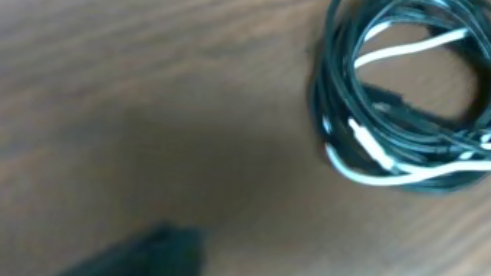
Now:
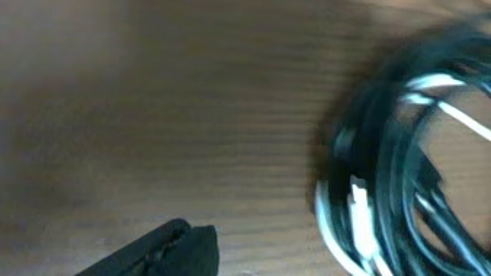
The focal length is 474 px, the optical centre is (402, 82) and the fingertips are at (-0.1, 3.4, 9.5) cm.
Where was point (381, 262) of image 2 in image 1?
[401, 165]
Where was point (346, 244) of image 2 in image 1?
[375, 170]
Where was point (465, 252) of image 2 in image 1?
[444, 136]
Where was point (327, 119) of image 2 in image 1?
[307, 113]
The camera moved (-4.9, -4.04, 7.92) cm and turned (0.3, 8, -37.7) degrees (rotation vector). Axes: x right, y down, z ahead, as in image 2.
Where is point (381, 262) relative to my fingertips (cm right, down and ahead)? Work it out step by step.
Match in image 1: (401, 165)
Lens distortion: small
With the camera's turn undone = (401, 165) rotated by (-0.3, -8, 37.7) degrees = (286, 129)
Shift in y = 129 - 262 = -133 px
Pixels from centre = 129 - 82 = 47 px
Depth = (focal length · move down - pixels from centre · move ahead) / shift = (474 · (-4.04) - 47 · 7.92) / (-133) = (-1914.96 - 372.24) / (-133) = -2287.2 / (-133) = 17.2 cm
Right of the camera = (x - centre x) · depth / focal length = (381 - 402) · 17.2 / 474 = -0.8 cm
Down from the camera = (y - centre y) · depth / focal length = (262 - 82) · 17.2 / 474 = 6.5 cm
Offset = (right, down, depth) - fingertips = (-0.8, 6.5, 17.2) - (-0.1, 3.4, 9.5) = (-0.7, 3.1, 7.7) cm
If I closed now, would that point be between the fingertips? no
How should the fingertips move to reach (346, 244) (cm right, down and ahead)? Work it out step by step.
Match in image 1: (375, 170)
Lens distortion: small
With the camera's turn undone = (375, 170) rotated by (-0.3, -8, 37.7) degrees = (262, 117)
Shift in y = 117 - 244 = -127 px
Pixels from centre = 117 - 82 = 35 px
Depth = (focal length · move down - pixels from centre · move ahead) / shift = (474 · (-4.04) - 35 · 7.92) / (-127) = (-1914.96 - 277.2) / (-127) = -2192.16 / (-127) = 17.3 cm
Right of the camera = (x - centre x) · depth / focal length = (346 - 402) · 17.3 / 474 = -2.0 cm
Down from the camera = (y - centre y) · depth / focal length = (244 - 82) · 17.3 / 474 = 5.9 cm
Offset = (right, down, depth) - fingertips = (-2.0, 5.9, 17.3) - (-0.1, 3.4, 9.5) = (-1.9, 2.5, 7.8) cm
If I closed now, would that point be between the fingertips? no
